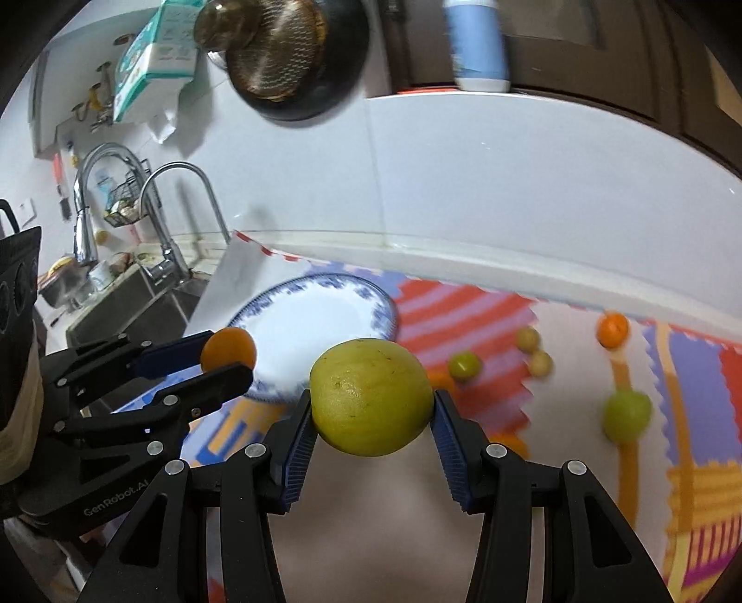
With respect to the blue-rimmed plate at column 302, row 317, the faucet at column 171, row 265 is positioned to the left in the frame.
toward the faucet, the camera-relative depth direction for the yellow-green fruit at column 372, row 392: farther
In this photo, the way the faucet must go, left or right, to reach the yellow-green fruit at column 372, row 392 is right.
The vertical direction in the picture that takes the faucet to the yellow-green fruit at column 372, row 392 is down.
Along the camera's depth axis, the faucet relative to the blue-rimmed plate at column 302, row 317 is farther.
